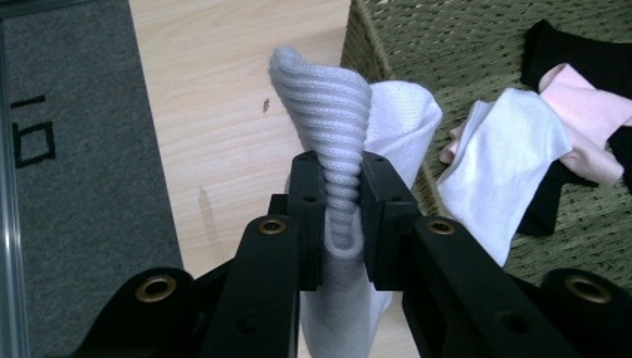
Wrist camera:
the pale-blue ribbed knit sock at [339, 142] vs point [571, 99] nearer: the pale-blue ribbed knit sock at [339, 142]
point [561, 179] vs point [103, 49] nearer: point [561, 179]
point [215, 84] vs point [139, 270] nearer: point [215, 84]
